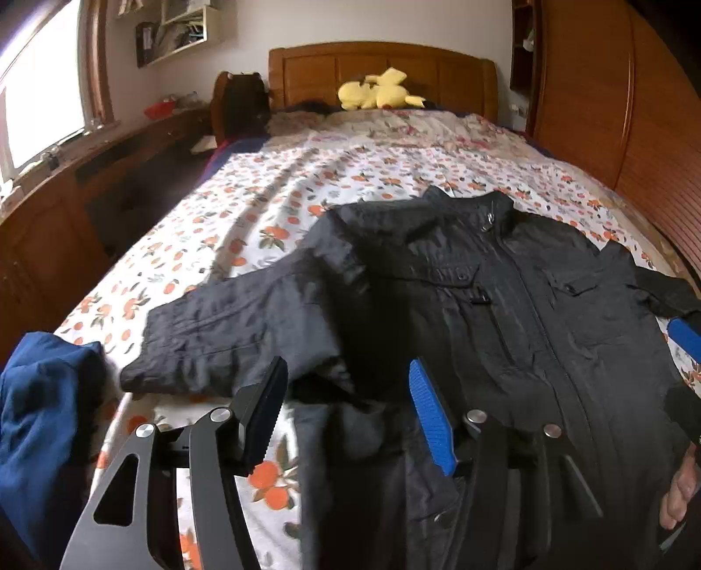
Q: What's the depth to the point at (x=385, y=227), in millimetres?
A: 368 millimetres
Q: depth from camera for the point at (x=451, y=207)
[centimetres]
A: 43.5 centimetres
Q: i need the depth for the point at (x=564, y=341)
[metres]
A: 0.232 metres
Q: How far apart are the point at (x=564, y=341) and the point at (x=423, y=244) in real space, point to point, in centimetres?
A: 23.0 centimetres
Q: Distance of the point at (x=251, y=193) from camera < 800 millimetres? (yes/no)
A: yes
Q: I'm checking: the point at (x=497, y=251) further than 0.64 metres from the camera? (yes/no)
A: no
